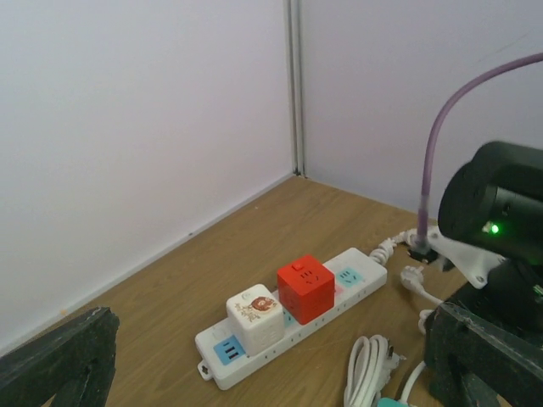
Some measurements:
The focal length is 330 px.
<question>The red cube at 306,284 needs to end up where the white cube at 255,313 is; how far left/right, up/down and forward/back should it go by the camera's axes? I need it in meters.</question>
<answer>Left: 0.065m, then down: 0.027m, then back: 0.035m.</answer>
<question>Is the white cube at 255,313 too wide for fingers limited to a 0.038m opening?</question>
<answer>Yes.</answer>
